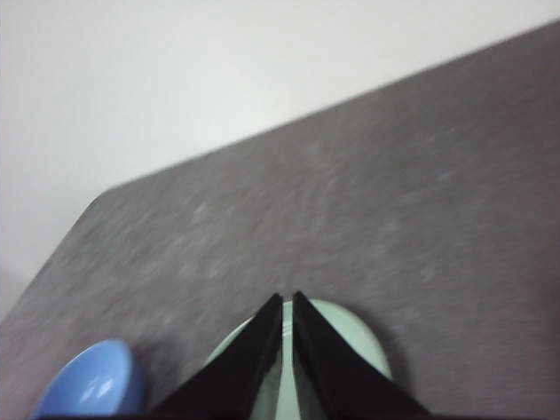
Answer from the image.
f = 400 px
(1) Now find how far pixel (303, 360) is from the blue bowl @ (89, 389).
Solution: roughly 0.480 metres
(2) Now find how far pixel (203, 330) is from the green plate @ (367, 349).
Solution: roughly 0.222 metres
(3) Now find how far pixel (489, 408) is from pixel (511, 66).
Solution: roughly 0.454 metres
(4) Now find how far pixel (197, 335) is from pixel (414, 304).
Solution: roughly 0.258 metres
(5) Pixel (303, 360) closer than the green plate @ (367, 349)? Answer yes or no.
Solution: yes
